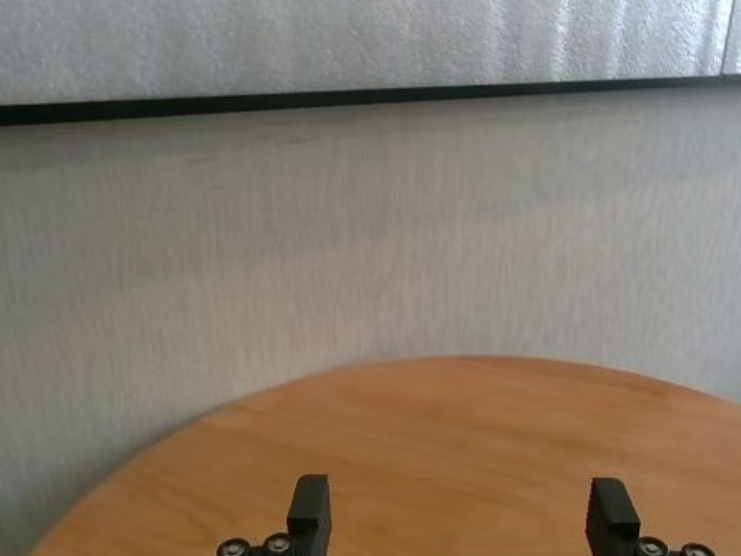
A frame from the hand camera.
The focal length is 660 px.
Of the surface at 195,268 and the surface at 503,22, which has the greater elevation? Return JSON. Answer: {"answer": "surface at 503,22"}
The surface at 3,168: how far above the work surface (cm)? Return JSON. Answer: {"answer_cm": 21.2}
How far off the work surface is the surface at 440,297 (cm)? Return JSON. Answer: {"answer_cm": 3.9}
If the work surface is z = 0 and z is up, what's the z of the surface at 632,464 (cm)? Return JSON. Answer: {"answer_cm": 0.0}
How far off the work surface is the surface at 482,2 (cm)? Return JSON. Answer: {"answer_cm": 31.5}
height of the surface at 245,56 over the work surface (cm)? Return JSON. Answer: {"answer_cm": 27.4}
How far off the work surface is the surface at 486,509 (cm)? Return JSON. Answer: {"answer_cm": 0.0}
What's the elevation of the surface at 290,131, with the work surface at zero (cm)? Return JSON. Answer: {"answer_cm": 21.8}
